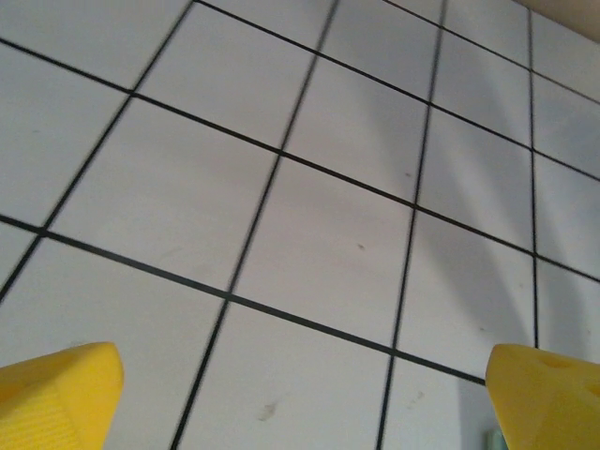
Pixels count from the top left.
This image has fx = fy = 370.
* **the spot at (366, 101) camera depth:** 0.282 metres
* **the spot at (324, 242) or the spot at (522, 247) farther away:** the spot at (522, 247)
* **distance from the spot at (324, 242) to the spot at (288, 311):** 0.049 metres
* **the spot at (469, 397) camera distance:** 0.215 metres
